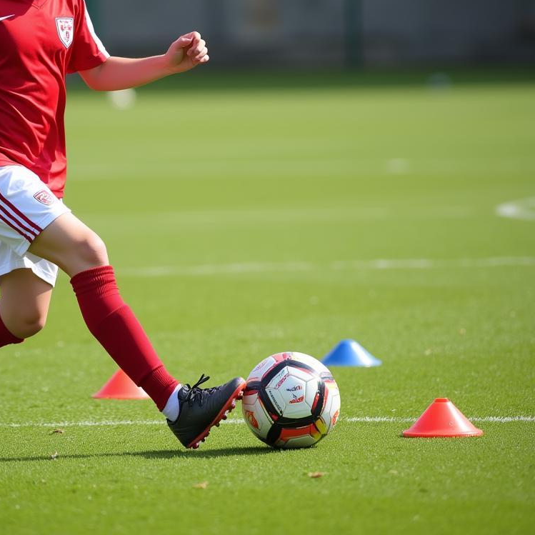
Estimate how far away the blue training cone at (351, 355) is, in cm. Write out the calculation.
Edges: (322, 360), (381, 362)
Actual size ~ 24.5 cm
Size in the image = sqrt((381 - 322)**2 + (362 - 360)**2) = 59 px
Focal length ~ 2470 px
Distance = focal length * actual size / size in the image = 2470 * 24.5 / 59 = 1025.7 cm
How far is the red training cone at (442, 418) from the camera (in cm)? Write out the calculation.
Edges: (402, 433), (482, 433)
Actual size ~ 25.9 cm
Size in the image = 482 - 402 = 80 px
Distance = focal length * actual size / size in the image = 2470 * 25.9 / 80 = 799.7 cm
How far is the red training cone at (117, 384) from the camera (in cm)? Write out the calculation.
Edges: (92, 396), (148, 396)
Actual size ~ 21.7 cm
Size in the image = 148 - 92 = 56 px
Distance = focal length * actual size / size in the image = 2470 * 21.7 / 56 = 957.1 cm
